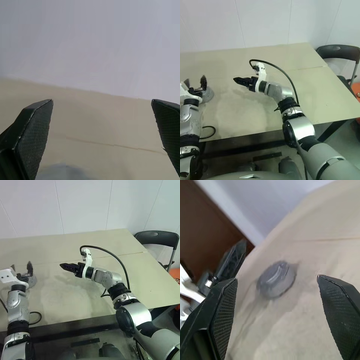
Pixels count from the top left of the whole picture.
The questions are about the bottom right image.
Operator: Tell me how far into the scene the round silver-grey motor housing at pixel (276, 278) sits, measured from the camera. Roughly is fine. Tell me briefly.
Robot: The round silver-grey motor housing at pixel (276, 278) appears at a camera distance of 13 in.
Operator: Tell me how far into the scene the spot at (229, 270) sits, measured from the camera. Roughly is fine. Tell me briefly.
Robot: The spot at (229, 270) appears at a camera distance of 9 in.
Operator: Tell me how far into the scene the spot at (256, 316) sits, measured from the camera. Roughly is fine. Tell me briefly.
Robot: The spot at (256, 316) appears at a camera distance of 13 in.
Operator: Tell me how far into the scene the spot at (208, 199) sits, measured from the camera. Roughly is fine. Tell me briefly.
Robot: The spot at (208, 199) appears at a camera distance of 37 in.
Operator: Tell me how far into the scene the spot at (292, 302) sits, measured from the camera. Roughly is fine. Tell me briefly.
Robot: The spot at (292, 302) appears at a camera distance of 11 in.
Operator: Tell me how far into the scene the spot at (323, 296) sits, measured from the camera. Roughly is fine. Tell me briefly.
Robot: The spot at (323, 296) appears at a camera distance of 4 in.
